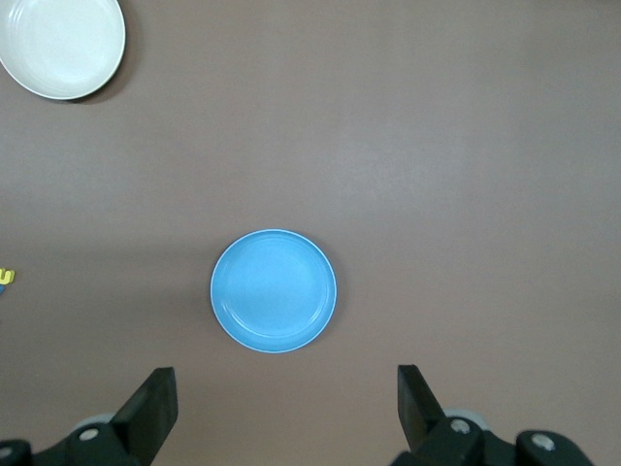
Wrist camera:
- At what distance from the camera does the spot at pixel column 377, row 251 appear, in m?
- 0.608 meters
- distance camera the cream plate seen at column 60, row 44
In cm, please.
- 57.4 centimeters
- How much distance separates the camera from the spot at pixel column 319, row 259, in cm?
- 59.6 centimeters
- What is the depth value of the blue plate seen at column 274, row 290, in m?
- 0.606 meters
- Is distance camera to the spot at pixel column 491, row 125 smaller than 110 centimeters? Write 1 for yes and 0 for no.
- 1
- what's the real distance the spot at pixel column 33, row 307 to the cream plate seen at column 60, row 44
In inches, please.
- 16.7 inches
